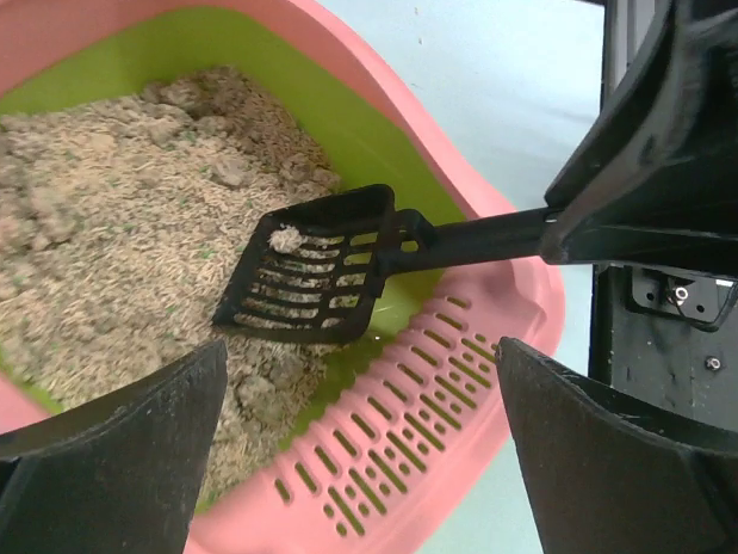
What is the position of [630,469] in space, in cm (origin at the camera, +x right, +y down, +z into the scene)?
(4.0, 3.0, 7.0)

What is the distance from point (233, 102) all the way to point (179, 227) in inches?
4.62

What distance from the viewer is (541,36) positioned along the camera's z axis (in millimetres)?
461

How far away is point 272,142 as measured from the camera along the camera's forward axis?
36.2 cm

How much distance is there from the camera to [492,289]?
25.7 cm

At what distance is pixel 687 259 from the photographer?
0.535ft

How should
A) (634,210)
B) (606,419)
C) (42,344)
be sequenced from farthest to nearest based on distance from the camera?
1. (42,344)
2. (634,210)
3. (606,419)

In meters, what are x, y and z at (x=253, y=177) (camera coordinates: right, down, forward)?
(-0.085, -0.073, 0.342)

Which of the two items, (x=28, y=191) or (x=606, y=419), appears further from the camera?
(x=28, y=191)

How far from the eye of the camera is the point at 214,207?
1.070ft

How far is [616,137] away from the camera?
166 millimetres

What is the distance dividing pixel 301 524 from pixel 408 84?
1.198 feet

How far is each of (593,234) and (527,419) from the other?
8.7 cm

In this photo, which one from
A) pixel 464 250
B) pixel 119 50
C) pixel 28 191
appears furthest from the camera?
pixel 119 50

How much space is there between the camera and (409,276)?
0.35 metres

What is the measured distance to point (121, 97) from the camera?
1.130ft

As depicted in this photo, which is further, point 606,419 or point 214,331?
point 214,331

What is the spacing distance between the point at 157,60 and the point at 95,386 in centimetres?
23.5

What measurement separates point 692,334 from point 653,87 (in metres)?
0.28

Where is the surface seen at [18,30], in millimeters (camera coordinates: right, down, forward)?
(-198, -139, 263)

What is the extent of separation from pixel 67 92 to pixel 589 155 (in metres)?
0.33

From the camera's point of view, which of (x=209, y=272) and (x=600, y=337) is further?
(x=600, y=337)

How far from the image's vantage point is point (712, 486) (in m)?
0.05
